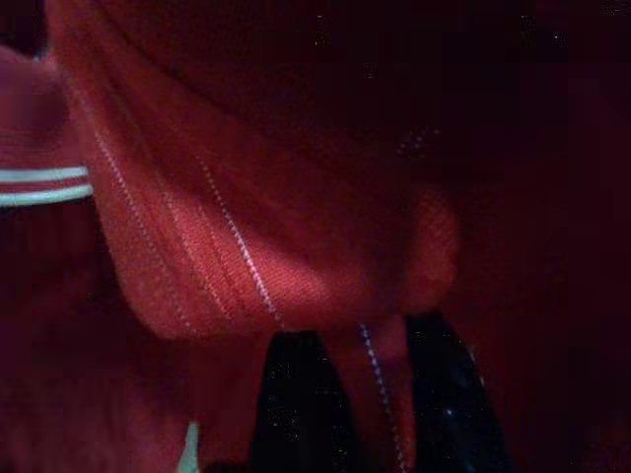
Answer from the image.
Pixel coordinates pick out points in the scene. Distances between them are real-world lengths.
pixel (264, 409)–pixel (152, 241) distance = 35 millimetres.
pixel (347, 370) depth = 66 millimetres.
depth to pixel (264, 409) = 62 millimetres.
